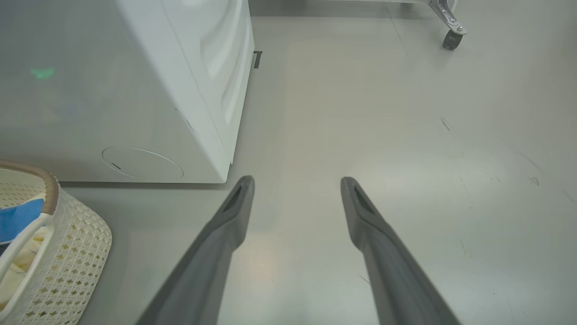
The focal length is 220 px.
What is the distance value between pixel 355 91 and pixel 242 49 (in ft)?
0.84

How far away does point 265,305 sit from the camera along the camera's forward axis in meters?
0.28

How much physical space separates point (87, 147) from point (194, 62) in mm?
170

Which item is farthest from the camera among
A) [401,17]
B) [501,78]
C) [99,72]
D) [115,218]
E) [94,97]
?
[401,17]

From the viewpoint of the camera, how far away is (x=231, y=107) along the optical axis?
0.36 m

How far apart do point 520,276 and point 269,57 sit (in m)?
0.63

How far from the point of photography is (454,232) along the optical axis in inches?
12.68

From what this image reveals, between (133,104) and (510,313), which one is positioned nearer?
(133,104)

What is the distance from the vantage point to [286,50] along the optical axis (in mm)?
584

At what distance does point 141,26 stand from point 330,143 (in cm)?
32.7

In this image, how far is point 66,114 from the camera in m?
0.21

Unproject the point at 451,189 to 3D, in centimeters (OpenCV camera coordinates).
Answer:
(26.7, 4.6, 36.0)

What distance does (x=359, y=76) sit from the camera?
52.2cm

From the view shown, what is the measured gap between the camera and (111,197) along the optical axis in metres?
0.36

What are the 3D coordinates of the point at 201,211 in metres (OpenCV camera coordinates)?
(-0.135, 0.077, 0.347)

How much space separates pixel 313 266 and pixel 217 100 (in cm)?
26.0

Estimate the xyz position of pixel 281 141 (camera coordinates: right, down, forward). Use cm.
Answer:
(-1.2, -3.8, 42.1)

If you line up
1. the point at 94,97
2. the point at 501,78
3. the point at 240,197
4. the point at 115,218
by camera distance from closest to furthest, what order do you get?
the point at 240,197 < the point at 94,97 < the point at 115,218 < the point at 501,78

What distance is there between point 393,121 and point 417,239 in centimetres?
23.1

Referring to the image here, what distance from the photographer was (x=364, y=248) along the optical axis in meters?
0.08

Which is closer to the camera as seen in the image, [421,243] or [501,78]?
[421,243]

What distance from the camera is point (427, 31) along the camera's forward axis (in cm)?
63.6
